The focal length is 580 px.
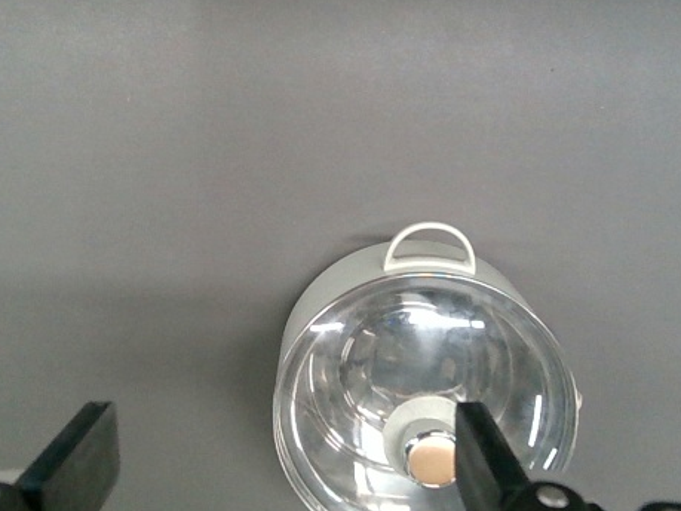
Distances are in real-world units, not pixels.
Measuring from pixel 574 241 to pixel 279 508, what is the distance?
41.5cm

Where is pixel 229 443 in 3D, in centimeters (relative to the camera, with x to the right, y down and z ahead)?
(-11.8, 19.8, 61.3)

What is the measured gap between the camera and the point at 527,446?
0.524m

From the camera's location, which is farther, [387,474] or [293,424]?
[387,474]

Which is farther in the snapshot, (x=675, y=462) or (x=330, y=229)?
(x=675, y=462)

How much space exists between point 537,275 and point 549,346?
0.135m

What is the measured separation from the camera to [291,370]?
47.3cm

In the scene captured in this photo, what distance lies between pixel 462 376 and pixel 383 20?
0.350 metres

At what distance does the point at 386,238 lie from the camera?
0.570 metres

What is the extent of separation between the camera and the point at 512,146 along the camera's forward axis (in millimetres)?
552

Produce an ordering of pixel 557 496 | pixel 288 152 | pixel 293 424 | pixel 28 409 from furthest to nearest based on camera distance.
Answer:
pixel 28 409 > pixel 288 152 > pixel 293 424 > pixel 557 496

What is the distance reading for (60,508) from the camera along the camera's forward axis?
0.395ft

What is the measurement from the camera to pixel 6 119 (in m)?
0.537

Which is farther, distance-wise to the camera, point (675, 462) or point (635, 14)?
point (675, 462)

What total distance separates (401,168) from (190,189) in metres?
0.207

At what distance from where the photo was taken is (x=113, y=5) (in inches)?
20.36

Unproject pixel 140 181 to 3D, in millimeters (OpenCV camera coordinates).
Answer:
(-197, -72, 553)

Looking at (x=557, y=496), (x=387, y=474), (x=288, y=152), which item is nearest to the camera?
(x=557, y=496)

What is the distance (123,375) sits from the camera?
59.5 centimetres

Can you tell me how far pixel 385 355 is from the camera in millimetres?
569

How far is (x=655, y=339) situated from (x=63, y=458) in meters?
0.605

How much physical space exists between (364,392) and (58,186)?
1.194ft

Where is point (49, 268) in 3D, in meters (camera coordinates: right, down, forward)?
(-0.295, 0.013, 0.569)
